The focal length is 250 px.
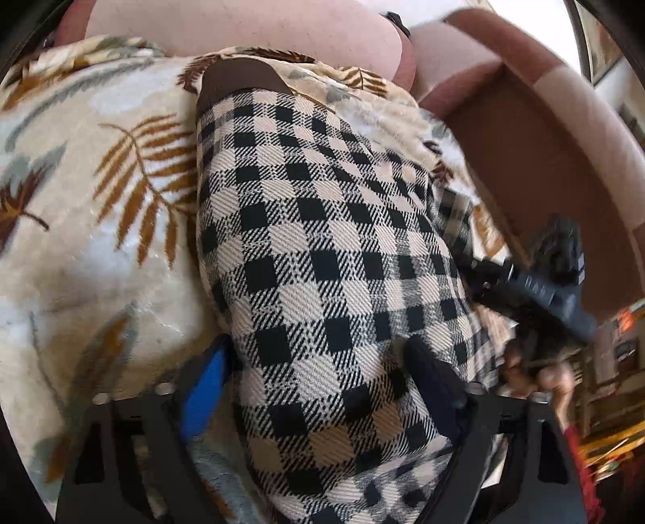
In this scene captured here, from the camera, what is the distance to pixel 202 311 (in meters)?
0.12

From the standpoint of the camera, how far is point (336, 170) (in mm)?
133

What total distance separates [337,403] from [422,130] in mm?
509

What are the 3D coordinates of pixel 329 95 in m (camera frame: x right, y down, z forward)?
(0.012, -0.260, 0.304)

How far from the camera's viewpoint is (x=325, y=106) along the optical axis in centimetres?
28.9

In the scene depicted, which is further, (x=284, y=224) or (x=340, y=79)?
(x=340, y=79)

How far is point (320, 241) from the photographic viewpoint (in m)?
0.10

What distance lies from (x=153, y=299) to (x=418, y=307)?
0.14 meters

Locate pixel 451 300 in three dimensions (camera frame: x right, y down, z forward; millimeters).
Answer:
(78, 19, 132)

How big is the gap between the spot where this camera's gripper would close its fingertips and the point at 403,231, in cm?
7.3

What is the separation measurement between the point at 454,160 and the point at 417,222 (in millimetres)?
381

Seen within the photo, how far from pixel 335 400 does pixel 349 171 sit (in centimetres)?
12.3

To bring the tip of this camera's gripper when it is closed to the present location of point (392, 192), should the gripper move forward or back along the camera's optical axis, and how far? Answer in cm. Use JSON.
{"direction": "forward", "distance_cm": 2.5}

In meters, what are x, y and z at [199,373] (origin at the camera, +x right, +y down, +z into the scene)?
(-0.043, 0.037, 0.075)

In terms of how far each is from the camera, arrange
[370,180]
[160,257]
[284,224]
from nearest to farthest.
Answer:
[284,224]
[160,257]
[370,180]

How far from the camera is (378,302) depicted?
104mm

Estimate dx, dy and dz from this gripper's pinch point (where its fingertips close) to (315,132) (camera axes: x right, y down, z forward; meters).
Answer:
(-0.004, -0.127, 0.018)

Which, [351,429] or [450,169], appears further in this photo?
[450,169]

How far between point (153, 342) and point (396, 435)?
126mm

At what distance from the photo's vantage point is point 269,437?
3.04 inches

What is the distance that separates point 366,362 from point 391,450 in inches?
1.70

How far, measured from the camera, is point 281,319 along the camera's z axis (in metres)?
0.09

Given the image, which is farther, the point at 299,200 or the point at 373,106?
the point at 373,106

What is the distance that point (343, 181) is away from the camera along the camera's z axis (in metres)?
0.13

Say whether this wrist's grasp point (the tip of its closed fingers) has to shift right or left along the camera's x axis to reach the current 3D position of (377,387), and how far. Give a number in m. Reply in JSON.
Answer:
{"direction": "right", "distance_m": 0.023}

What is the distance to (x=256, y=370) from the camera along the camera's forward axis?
86 millimetres

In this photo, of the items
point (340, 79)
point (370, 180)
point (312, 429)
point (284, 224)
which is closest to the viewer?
point (312, 429)
